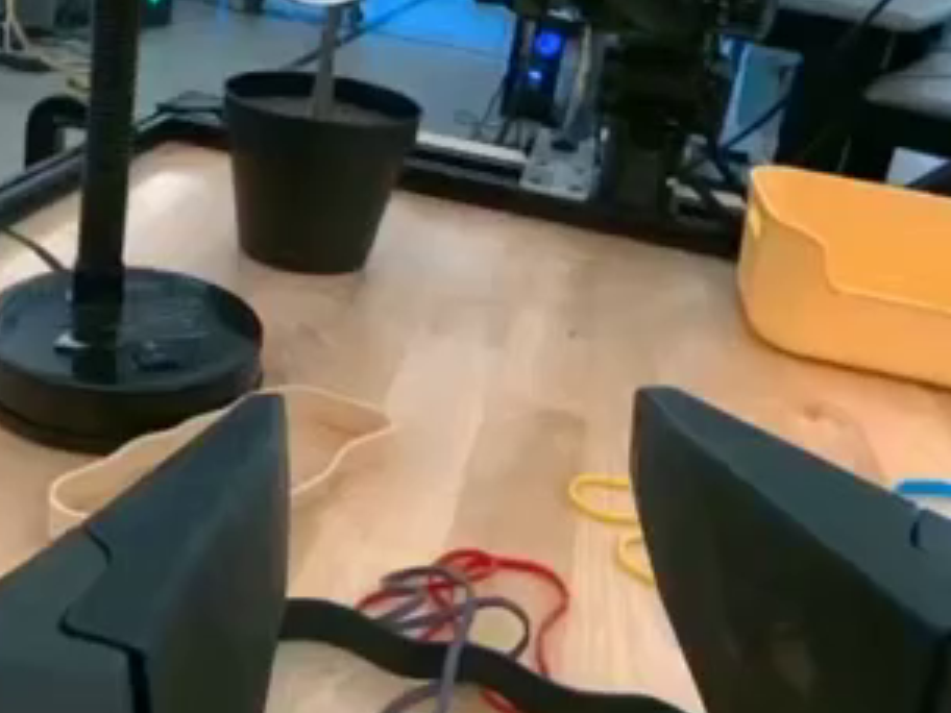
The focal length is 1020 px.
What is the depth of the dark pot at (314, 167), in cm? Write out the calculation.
True span ~ 9.6 cm
Edges: (233, 173), (398, 173)
Span in the image = 398 - 233 = 165 px
Depth = focal length * true span / span in the image = 1020 * 9.6 / 165 = 59.3 cm
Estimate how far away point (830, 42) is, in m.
1.20
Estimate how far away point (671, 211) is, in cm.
75.3
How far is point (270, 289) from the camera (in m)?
0.57
